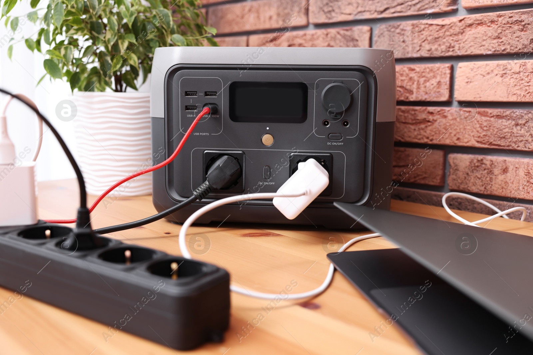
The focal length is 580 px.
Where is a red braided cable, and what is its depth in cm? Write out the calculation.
Location: (145, 171)
Opposite edges: (48, 222), (209, 111)
Size in the image = √((209 − 48)² + (222 − 111)²) = 196 px
True size ≈ 21.1 cm
Distance = focal length × true size ÷ size in the image = 580 × 21.1 ÷ 196 = 62.4 cm
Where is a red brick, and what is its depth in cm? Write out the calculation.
Location: (315, 38)
Opposite edges: (249, 41), (370, 35)
Size in the image = √((370 − 249)² + (41 − 35)²) = 121 px
True size ≈ 18.5 cm
Distance = focal length × true size ÷ size in the image = 580 × 18.5 ÷ 121 = 88.7 cm
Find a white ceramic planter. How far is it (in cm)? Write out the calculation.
Location: (114, 140)
Opposite edges: (106, 91), (120, 195)
Size in the image = √((120 − 106)² + (195 − 91)²) = 105 px
True size ≈ 14.5 cm
Distance = focal length × true size ÷ size in the image = 580 × 14.5 ÷ 105 = 80.1 cm
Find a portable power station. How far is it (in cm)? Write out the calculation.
Location: (274, 127)
Opposite edges: (152, 125), (393, 127)
Size in the image = √((393 − 152)² + (127 − 125)²) = 241 px
True size ≈ 26.2 cm
Distance = focal length × true size ÷ size in the image = 580 × 26.2 ÷ 241 = 63.1 cm
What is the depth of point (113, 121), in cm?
79.0
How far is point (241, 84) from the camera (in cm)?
63.0
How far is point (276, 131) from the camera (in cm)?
62.9
